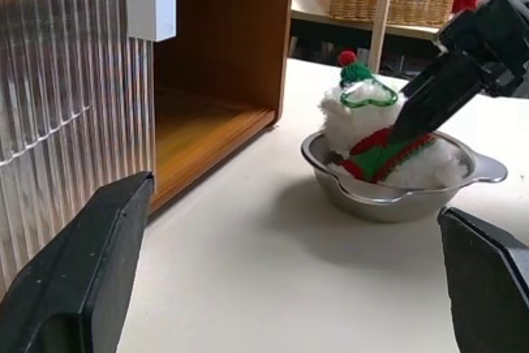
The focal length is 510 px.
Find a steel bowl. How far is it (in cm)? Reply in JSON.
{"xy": [378, 203], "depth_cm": 34.9}
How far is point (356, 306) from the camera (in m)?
0.289
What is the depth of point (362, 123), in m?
0.367
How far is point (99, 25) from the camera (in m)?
0.244
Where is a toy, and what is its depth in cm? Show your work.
Position in the image: (361, 110)
Opposite edges: (324, 96), (434, 188)
Size in pixels = √((434 − 324)² + (188 − 96)²) = 143 px
True size ≈ 10.3 cm
Depth = focal length × true size / size in pixels = 510 × 10.3 / 143 = 36.7 cm
